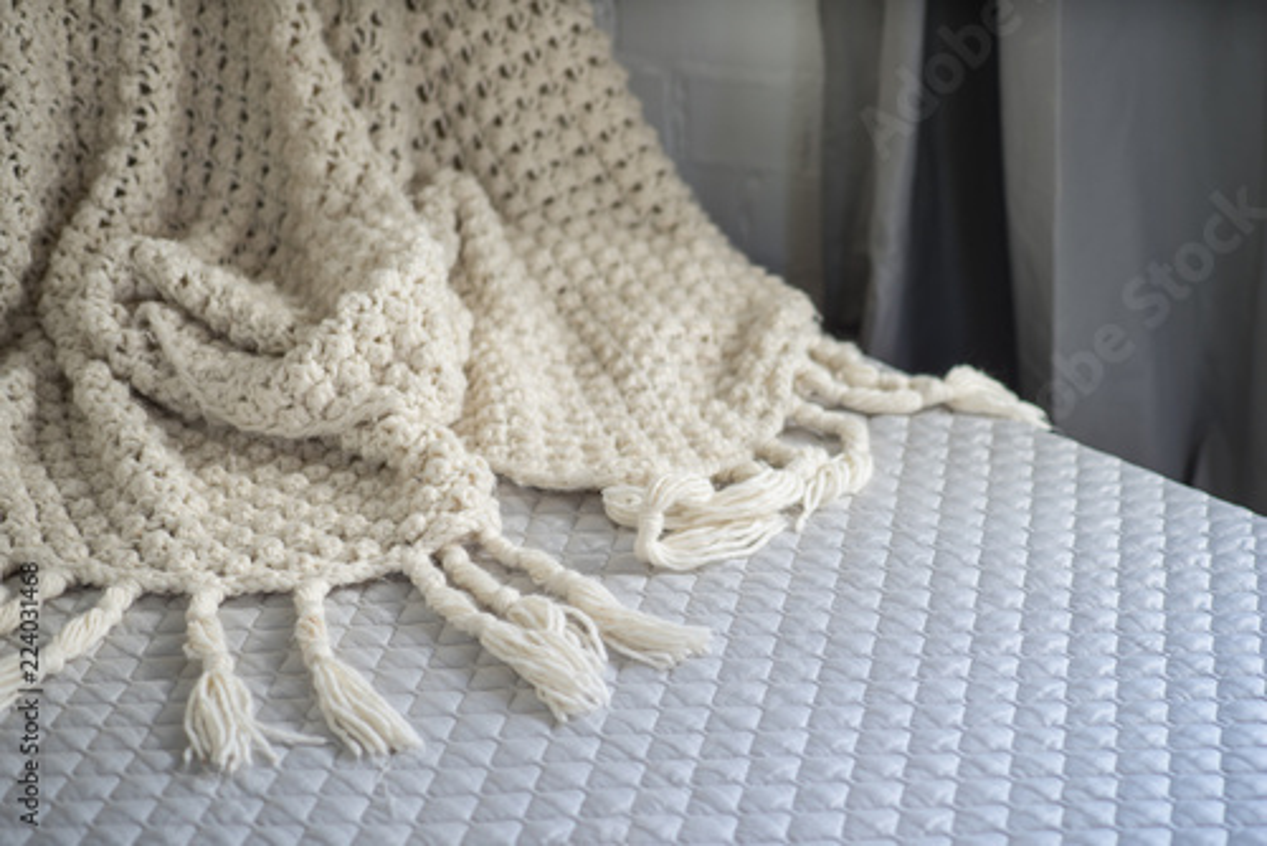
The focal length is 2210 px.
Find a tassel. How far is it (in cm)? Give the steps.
Location: (604, 609)
Endpoints: (482, 538), (700, 654)
Size in the image = √((700 − 482)² + (654 − 538)²) = 247 px
Actual size ≈ 13.0 cm
Distance from the camera = focal length × actual size / size in the image = 2210 × 13.0 / 247 = 116.3 cm
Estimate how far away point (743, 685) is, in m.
1.132
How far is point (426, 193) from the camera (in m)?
1.443
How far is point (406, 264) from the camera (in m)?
1.304
